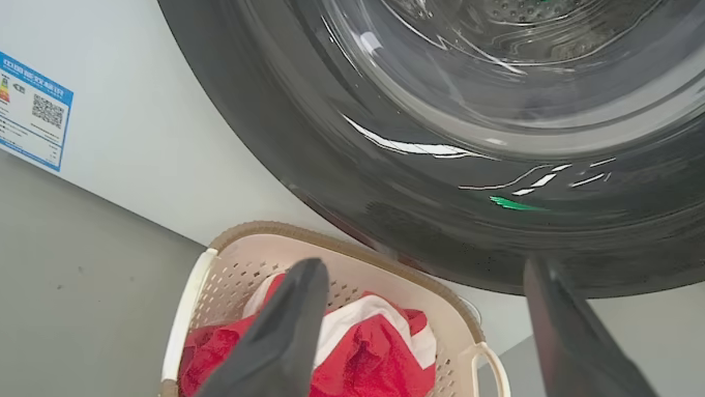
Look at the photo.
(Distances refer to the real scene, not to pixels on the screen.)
Work out how far the point at (x=38, y=160) is from the point at (x=107, y=329). A rough figure will do. Spell it out.
Answer:
seven inches
Work out how far the point at (x=104, y=243) is from the point at (x=164, y=311). A rough figure will do. Spell it out.
Answer:
three inches
Work out how far the point at (x=152, y=66) is from the point at (x=373, y=306). A rough figure will do. Spell it out.
Answer:
ten inches
Give me the depth of the point at (x=373, y=306). A rough figure will do. Spell it out.
Answer:
eighteen inches
Can you tell how far the point at (x=59, y=213) is from the camera? A rough figure will do. Spell it out.
Answer:
nineteen inches
Give the depth of the point at (x=107, y=329) relative to the camera. A rough figure will do. Spell it out.
Answer:
eighteen inches
farther from camera: the point at (x=38, y=160) or the point at (x=152, y=66)?
Answer:
the point at (x=38, y=160)
